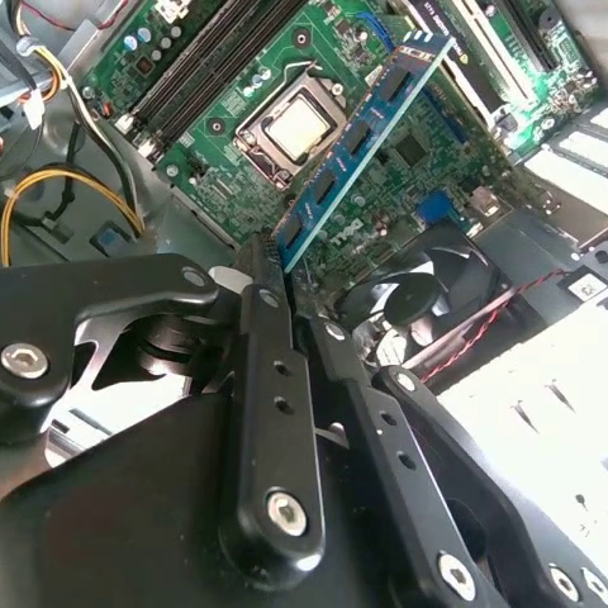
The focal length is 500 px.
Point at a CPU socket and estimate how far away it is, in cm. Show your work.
Pixel: (300, 120)
Edge pixels: (254, 166), (335, 85)
Apparent size = √((335 − 254)² + (166 − 85)²) = 115 px
Real size ≈ 7.2 cm
Depth = focal length × real size / apparent size = 500 × 7.2 / 115 = 31.3 cm
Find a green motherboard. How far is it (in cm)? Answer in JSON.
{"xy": [443, 148], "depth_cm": 34.1}
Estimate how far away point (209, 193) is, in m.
0.358
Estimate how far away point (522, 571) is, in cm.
7.7
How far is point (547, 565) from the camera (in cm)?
7.6
